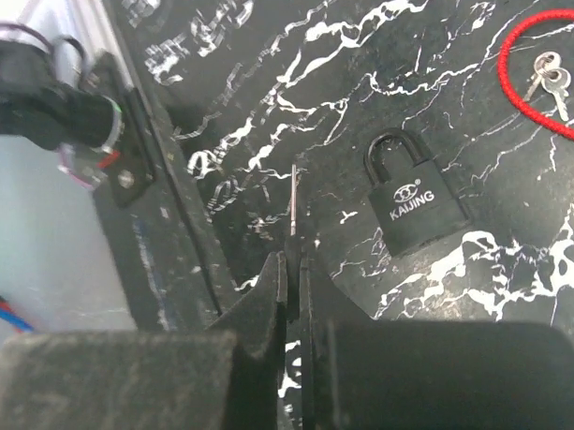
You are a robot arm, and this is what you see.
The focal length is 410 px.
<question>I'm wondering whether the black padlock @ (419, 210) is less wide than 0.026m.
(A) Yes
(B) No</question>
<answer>B</answer>
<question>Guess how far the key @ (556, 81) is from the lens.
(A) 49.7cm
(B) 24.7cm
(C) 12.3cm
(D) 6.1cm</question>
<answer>B</answer>
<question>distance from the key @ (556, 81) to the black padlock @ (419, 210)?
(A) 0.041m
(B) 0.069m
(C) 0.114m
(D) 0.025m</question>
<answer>C</answer>
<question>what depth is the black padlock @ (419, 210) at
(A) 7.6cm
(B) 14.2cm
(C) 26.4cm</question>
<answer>C</answer>
